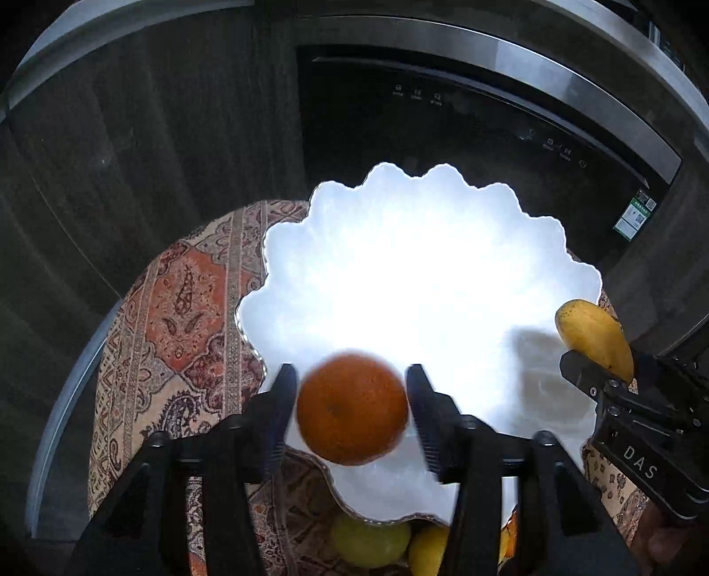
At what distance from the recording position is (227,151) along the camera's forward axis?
0.350 metres

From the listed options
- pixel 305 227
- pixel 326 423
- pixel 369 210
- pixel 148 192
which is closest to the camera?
pixel 326 423

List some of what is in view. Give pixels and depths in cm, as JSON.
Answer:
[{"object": "paisley cloth", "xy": [177, 310], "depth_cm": 22.0}, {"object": "orange", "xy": [352, 408], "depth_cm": 8.3}, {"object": "white scalloped bowl", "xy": [443, 248], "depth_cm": 24.0}]

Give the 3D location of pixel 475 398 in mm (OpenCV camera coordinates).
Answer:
(93, 73, 180)

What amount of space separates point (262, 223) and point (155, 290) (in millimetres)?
139

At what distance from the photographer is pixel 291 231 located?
19.0 centimetres

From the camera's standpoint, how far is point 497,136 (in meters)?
0.277

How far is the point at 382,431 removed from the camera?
0.082 meters

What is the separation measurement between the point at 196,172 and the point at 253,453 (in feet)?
1.298

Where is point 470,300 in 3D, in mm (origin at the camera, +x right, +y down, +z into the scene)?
(105, 0, 224)

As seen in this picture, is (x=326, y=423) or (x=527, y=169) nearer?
(x=326, y=423)

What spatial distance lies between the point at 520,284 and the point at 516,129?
21.6 centimetres

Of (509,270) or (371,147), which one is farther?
(371,147)

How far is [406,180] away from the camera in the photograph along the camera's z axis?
22.9 cm

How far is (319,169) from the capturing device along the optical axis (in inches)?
18.74

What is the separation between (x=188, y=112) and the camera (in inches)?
9.75

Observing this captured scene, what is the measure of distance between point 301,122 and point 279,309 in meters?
0.397

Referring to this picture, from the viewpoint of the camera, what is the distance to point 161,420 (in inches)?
6.46
